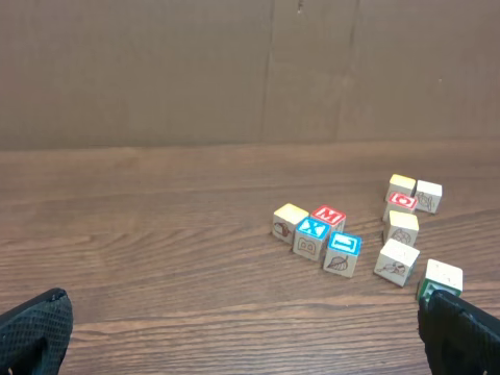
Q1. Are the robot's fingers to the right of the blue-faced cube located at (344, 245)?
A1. Nope.

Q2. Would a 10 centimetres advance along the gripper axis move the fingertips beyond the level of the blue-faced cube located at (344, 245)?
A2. Nope.

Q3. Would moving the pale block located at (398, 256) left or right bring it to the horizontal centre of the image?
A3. Left.

